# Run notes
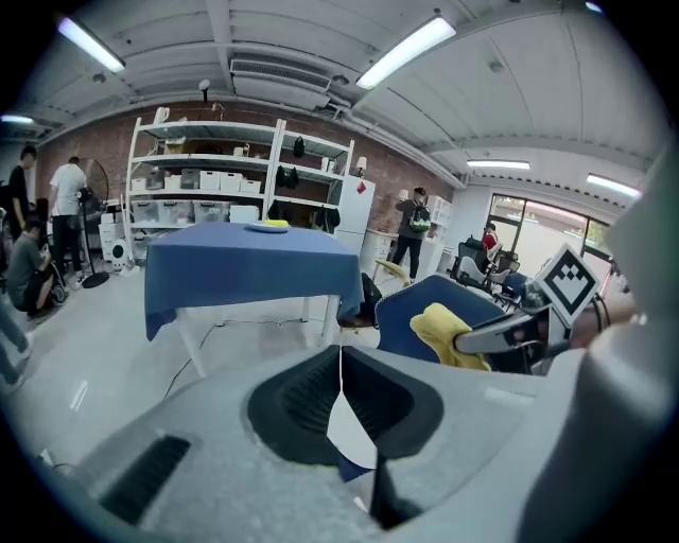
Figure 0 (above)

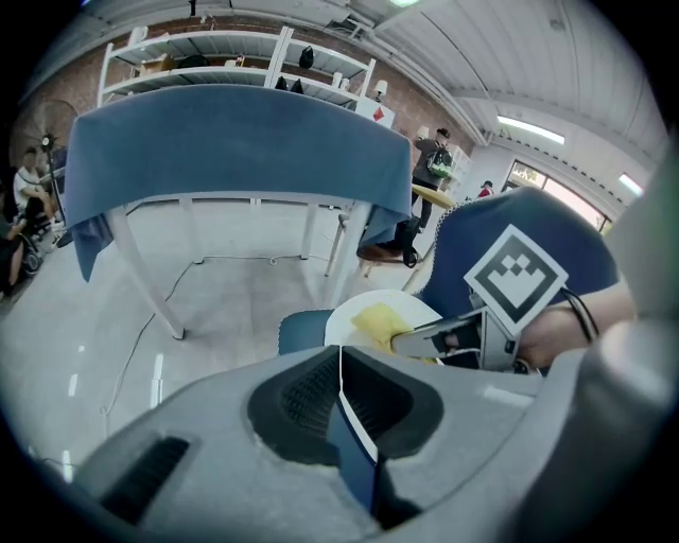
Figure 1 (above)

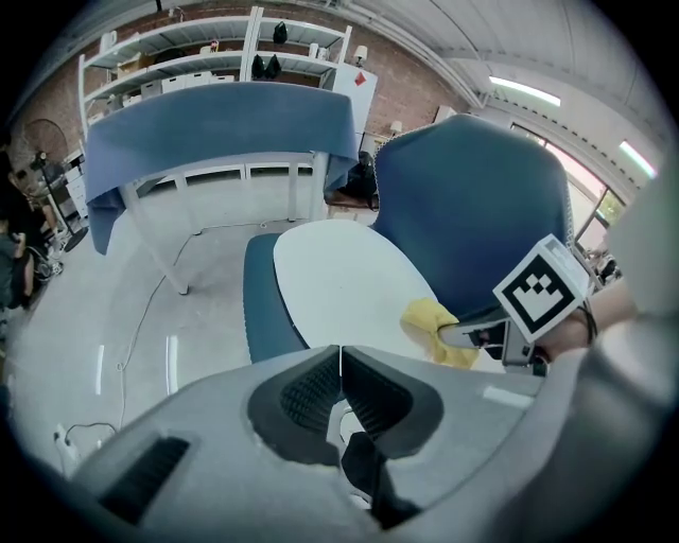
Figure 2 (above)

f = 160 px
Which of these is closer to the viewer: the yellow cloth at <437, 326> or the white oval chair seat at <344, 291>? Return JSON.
{"value": "yellow cloth"}

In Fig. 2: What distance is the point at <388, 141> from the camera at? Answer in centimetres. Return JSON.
{"value_cm": 34.0}

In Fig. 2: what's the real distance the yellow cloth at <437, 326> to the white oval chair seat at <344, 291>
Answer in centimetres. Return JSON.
{"value_cm": 17.2}

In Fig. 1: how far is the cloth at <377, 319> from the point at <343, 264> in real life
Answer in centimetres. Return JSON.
{"value_cm": 37.0}

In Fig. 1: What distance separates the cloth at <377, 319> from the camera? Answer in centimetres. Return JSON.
{"value_cm": 21.7}

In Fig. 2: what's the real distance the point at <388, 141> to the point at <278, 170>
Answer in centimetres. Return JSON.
{"value_cm": 221.6}

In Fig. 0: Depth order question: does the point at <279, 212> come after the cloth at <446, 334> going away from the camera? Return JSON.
{"value": true}

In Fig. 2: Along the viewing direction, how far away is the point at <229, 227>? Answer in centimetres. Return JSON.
{"value_cm": 101.9}

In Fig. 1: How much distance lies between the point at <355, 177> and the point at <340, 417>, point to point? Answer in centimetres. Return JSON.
{"value_cm": 43.9}

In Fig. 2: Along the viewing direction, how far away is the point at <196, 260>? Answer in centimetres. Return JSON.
{"value_cm": 77.4}

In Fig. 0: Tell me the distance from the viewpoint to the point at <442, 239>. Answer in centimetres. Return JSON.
{"value_cm": 432.6}

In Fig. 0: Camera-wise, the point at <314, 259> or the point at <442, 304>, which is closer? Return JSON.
{"value": "point at <442, 304>"}

